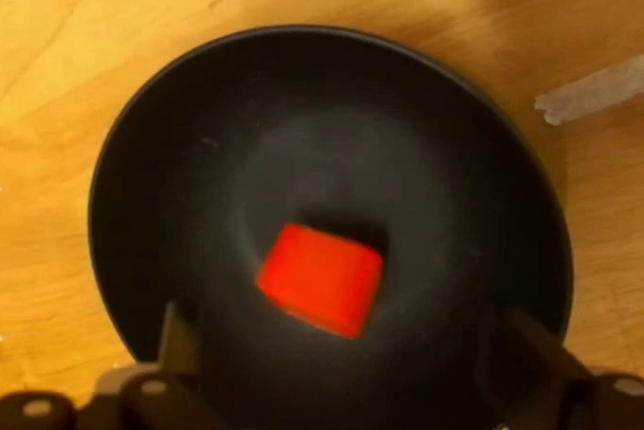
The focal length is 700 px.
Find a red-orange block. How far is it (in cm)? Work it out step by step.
Location: (323, 278)
Endpoints: (267, 257), (374, 299)
Span in the image = sqrt((374 - 267)^2 + (299 - 257)^2) = 115 px
True span: about 4.3 cm
Depth = focal length * true span / span in the image = 700 * 4.3 / 115 = 26.2 cm
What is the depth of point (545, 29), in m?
0.237
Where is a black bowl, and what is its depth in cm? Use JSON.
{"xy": [419, 162], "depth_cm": 27.3}
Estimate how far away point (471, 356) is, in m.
0.274
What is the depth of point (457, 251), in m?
0.281
